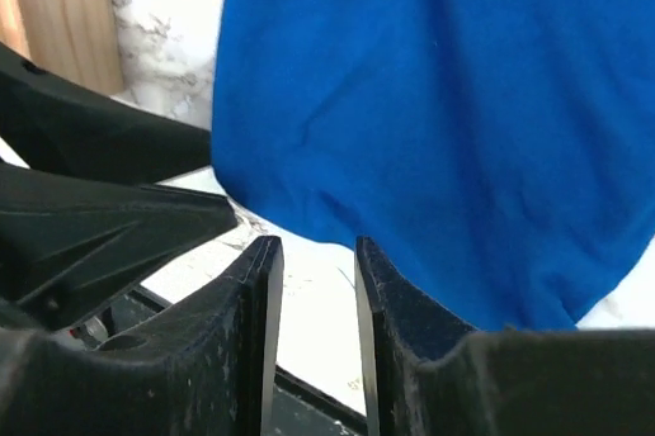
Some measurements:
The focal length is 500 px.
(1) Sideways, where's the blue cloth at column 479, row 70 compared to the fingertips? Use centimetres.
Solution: 5.1 right
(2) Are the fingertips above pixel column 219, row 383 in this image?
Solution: yes
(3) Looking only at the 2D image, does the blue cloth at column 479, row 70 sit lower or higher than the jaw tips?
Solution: higher
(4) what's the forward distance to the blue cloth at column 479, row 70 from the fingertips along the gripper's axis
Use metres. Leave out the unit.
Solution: 0.048
